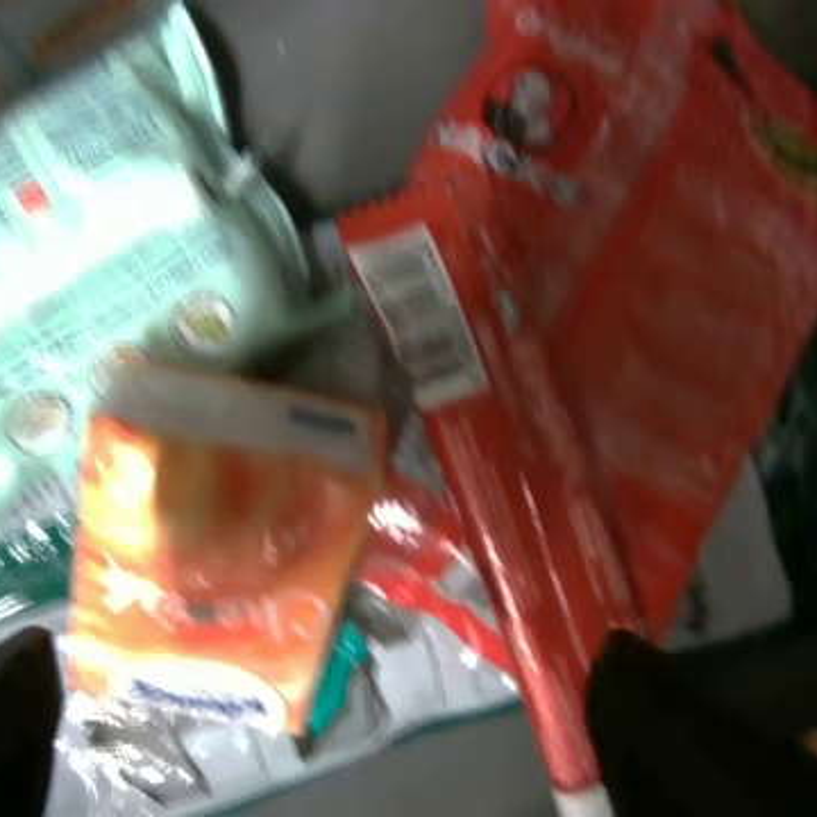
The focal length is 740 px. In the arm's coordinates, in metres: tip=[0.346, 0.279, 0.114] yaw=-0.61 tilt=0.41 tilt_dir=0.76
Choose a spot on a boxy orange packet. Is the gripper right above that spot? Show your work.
Boxy orange packet: at (234, 464)
Spot straight below the gripper: (296, 589)
Gap right in the image ≈ -0.011 m
Gap up in the image ≈ 0.023 m
Image right, in the arm's axes = (cos(yaw), sin(yaw)) = (cos(-0.61), sin(-0.61)) = (0.820, -0.573)
Image up, in the arm's axes = (-sin(yaw), cos(yaw)) = (0.573, 0.820)
Move = gap right × image right + gap up × image up = -0.011 × (0.820, -0.573) + 0.023 × (0.573, 0.820) = (0.004, 0.025) m
Target = tip + move = (0.346, 0.279) + (0.004, 0.025) = (0.350, 0.304) m
Distance to move = √(0.004² + 0.025²) = 0.025 m
Lined up (within 0.02 m)? 0.025 ≥ 0.02, so no
